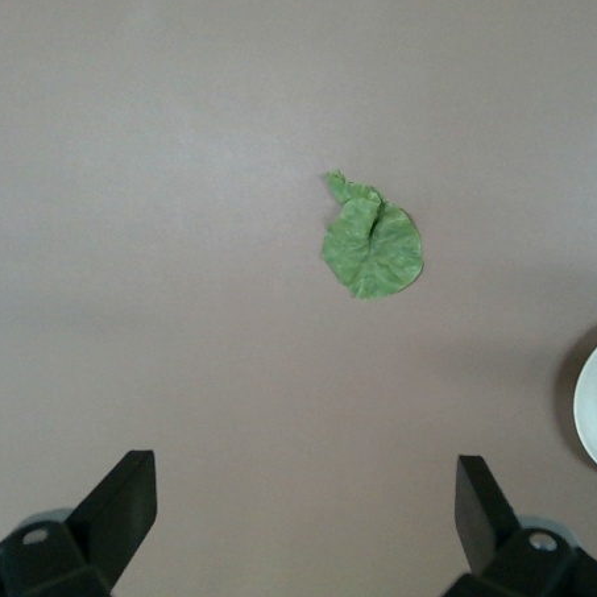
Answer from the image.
(1) How far left or right should I steer the arm to line up with the crinkled dark green lettuce leaf at column 370, row 245? Reply in plain English.
Solution: About 4.5 cm right.
(2) Find the depth of the crinkled dark green lettuce leaf at column 370, row 245. Reply in plain English.
Solution: That's 56.4 cm.
(3) In the robot's wrist image, does the tool tip move up or down to aim at the crinkled dark green lettuce leaf at column 370, row 245? Reply in plain English.
Solution: Nudge it up.
